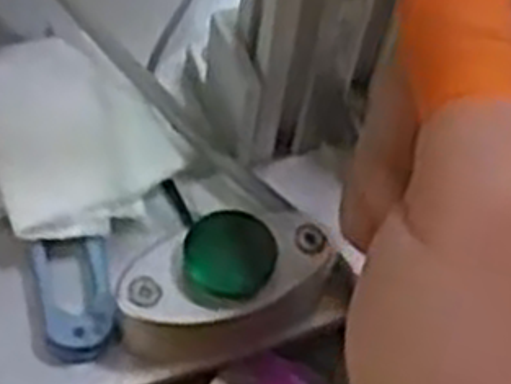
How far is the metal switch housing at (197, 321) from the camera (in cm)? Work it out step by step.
Edges: (116, 307), (336, 260)
Physical span: about 5.8 cm
Span in pixels = sqrt((336 - 116)^2 + (307 - 260)^2) = 225 px
Focal length: about 1280 px
Depth = focal length * physical span / span in pixels = 1280 * 5.8 / 225 = 33.0 cm
